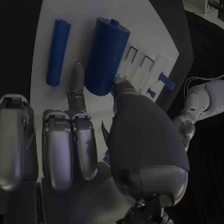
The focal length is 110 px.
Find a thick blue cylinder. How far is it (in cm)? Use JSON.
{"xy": [103, 55], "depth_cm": 10.3}
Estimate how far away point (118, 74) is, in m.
0.16
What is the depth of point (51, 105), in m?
0.13
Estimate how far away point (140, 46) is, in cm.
16.8
